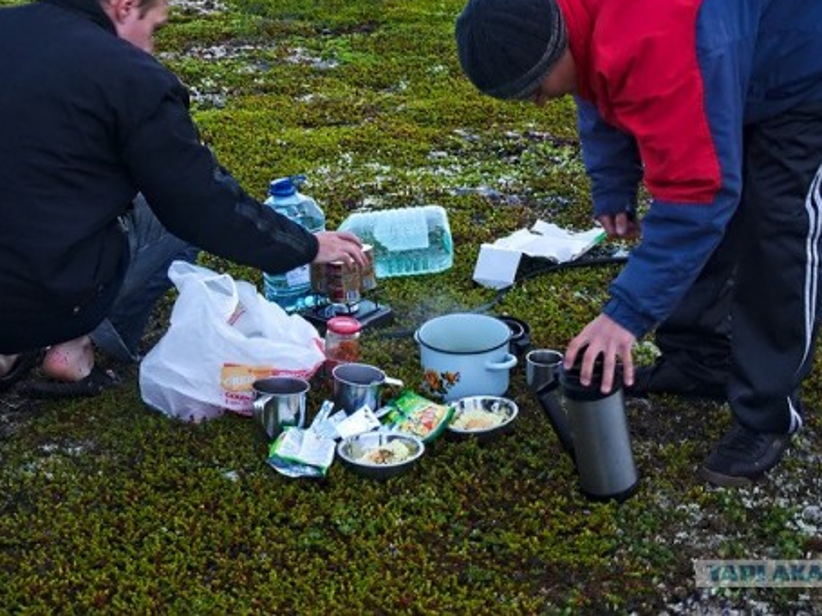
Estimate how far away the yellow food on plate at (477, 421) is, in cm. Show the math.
Opposite edges: (452, 420), (505, 423)
True span ≈ 21.5 cm
Apparent span = √((505 - 452)² + (423 - 420)²) = 53 px
Focal length ≈ 1240 px
Distance = focal length · true span / apparent span = 1240 · 21.5 / 53 = 503.0 cm
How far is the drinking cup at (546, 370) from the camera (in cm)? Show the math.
Opposite edges: (537, 348), (537, 392)
True span ≈ 18.2 cm
Apparent span = 392 - 348 = 44 px
Distance = focal length · true span / apparent span = 1240 · 18.2 / 44 = 512.9 cm
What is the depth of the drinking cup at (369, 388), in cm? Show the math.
Opposite edges: (332, 386), (403, 386)
True span ≈ 28.8 cm
Apparent span = 403 - 332 = 71 px
Distance = focal length · true span / apparent span = 1240 · 28.8 / 71 = 503.0 cm
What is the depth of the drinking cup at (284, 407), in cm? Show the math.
Opposite edges: (272, 376), (272, 439)
True span ≈ 25.1 cm
Apparent span = 439 - 376 = 63 px
Distance = focal length · true span / apparent span = 1240 · 25.1 / 63 = 494.0 cm
